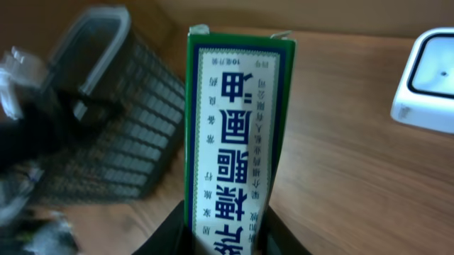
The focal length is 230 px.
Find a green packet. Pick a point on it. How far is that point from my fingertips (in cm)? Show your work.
Where the fingertips would meet: at (224, 211), depth ≈ 9.5 cm
Green packet: at (240, 64), depth ≈ 6.9 cm
Ahead = object depth − fingertip depth = 6.9 − 9.5 = -2.6 cm
Right of the fingertips ≈ 0.5 cm
Down from the fingertips ≈ -5.3 cm
Total distance = √(ahead² + right² + down²) = √((-2.6)² + 0.5² + (-5.3)²) = 5.9 cm
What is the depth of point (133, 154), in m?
0.520
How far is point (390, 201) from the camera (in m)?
0.344
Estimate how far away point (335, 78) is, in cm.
45.8
